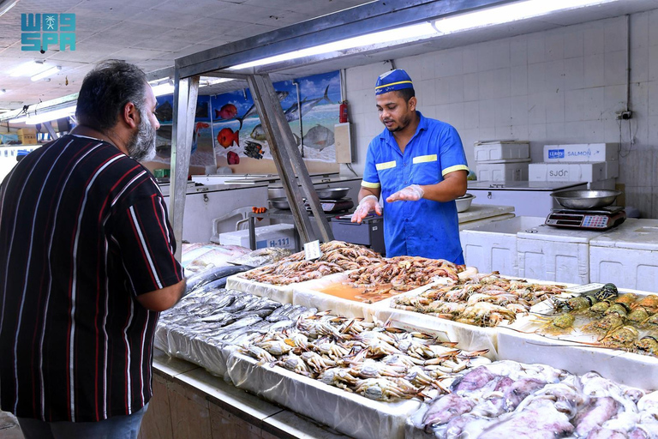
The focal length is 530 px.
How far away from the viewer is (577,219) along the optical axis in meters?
4.28

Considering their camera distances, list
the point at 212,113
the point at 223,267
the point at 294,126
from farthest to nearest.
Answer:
1. the point at 212,113
2. the point at 294,126
3. the point at 223,267

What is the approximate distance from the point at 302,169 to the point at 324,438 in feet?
6.78

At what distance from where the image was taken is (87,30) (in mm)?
7781

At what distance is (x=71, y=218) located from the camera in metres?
1.56

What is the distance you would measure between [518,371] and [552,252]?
2750mm

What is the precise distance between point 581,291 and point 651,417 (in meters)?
0.93

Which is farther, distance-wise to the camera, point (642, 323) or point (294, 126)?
point (294, 126)

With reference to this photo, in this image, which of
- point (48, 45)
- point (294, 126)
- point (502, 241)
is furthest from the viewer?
point (294, 126)

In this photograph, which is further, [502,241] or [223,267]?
[502,241]

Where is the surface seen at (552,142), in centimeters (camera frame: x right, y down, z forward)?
(364, -125, 862)

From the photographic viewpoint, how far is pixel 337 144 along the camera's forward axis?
12.0 meters

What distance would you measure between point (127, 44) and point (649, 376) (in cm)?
911

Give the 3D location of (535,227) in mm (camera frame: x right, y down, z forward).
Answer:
(1795, 71, 4586)

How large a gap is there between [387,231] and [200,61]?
1.70 metres

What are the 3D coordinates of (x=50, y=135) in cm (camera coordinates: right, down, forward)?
(-419, -127, 798)

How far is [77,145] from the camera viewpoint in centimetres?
164

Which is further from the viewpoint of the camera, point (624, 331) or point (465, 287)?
point (465, 287)

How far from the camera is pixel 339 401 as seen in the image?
170 centimetres

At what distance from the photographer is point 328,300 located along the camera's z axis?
8.43ft

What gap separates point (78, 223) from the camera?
1.55 metres

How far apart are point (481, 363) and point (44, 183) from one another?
156 centimetres

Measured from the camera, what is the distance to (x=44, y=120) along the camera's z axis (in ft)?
20.1
